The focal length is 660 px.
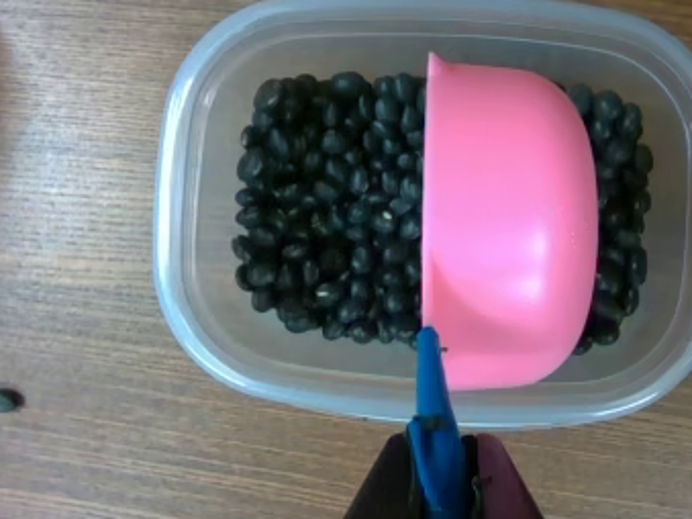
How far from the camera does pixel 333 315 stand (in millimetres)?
223

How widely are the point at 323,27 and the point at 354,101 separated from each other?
32mm

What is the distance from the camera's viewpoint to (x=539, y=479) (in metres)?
0.251

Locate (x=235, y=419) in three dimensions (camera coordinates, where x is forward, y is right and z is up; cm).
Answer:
(27.2, -4.1, -6.2)

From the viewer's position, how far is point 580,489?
0.248 meters

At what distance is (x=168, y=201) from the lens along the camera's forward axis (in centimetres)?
19.7

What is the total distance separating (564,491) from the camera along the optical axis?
249 millimetres

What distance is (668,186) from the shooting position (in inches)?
7.58

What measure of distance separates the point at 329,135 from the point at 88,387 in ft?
0.481

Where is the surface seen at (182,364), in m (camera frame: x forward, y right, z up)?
(0.275, -0.062, -0.041)

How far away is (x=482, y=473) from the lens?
78 mm

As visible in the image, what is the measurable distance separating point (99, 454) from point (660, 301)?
22.2 centimetres

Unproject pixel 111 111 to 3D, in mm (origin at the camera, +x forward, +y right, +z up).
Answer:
(277, -92, 59)

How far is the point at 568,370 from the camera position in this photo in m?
0.196

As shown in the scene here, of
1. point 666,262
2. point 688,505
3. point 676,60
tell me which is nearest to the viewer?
point 676,60

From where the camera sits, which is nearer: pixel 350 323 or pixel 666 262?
pixel 666 262

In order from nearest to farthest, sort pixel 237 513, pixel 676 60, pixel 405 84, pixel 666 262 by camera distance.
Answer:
pixel 676 60, pixel 666 262, pixel 405 84, pixel 237 513

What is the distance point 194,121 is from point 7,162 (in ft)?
0.415

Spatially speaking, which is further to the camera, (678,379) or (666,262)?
(666,262)

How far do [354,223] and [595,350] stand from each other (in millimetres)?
89

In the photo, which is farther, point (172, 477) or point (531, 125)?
point (172, 477)

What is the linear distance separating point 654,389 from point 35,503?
0.799 feet

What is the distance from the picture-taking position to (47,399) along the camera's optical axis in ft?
0.939
